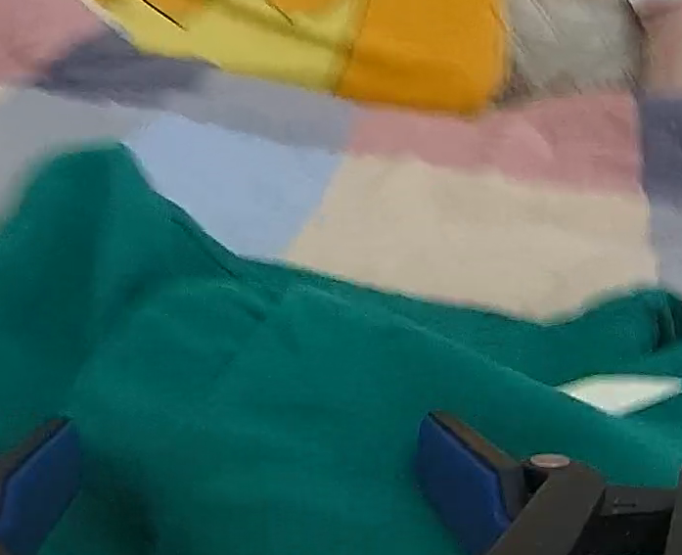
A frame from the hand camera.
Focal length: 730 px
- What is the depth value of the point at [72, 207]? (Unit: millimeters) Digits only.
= 263
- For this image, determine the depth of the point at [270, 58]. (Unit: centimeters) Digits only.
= 69.8
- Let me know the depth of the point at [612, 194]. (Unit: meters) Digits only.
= 0.537
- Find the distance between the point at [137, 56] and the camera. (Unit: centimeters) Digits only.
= 67.4
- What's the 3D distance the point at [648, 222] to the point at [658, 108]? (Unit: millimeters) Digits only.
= 132
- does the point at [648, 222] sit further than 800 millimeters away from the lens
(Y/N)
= N
